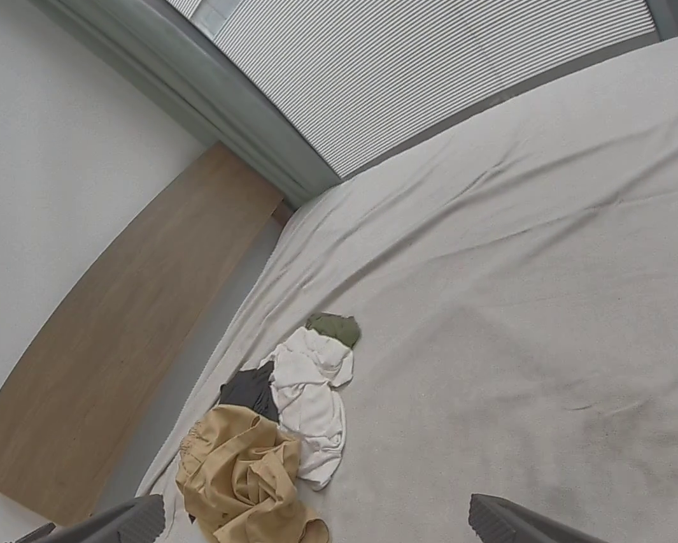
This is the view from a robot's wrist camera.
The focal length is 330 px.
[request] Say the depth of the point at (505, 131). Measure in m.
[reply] around 0.79 m
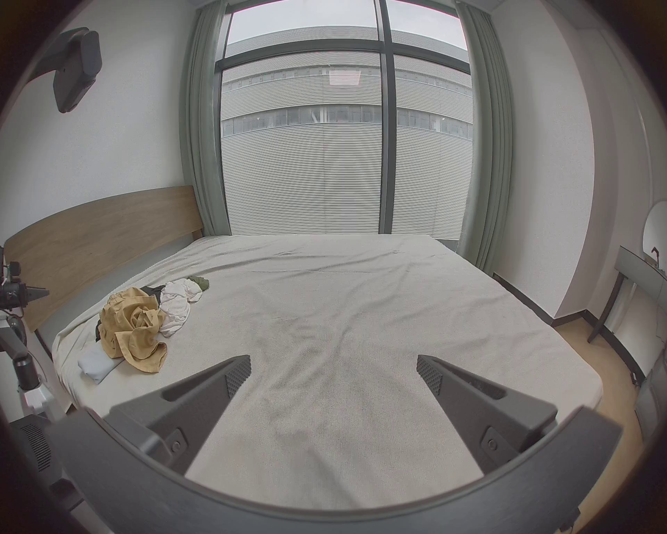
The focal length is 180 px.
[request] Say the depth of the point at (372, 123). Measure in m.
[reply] around 1.19 m
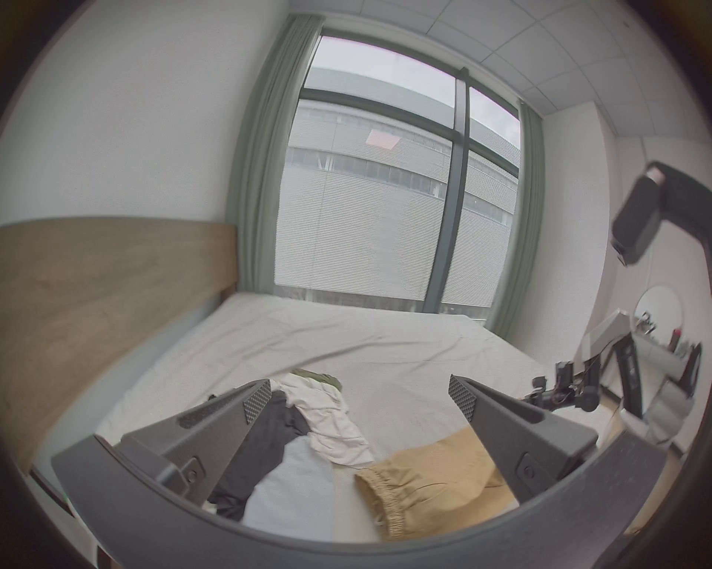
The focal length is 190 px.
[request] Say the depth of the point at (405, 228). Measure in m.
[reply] around 1.53 m
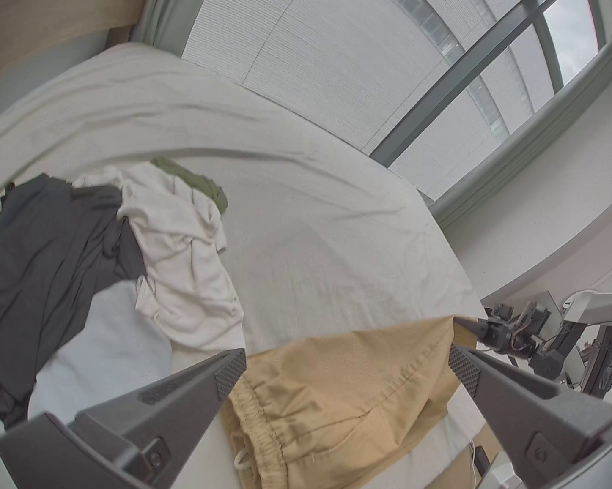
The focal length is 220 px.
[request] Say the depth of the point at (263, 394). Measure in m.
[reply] around 0.22 m
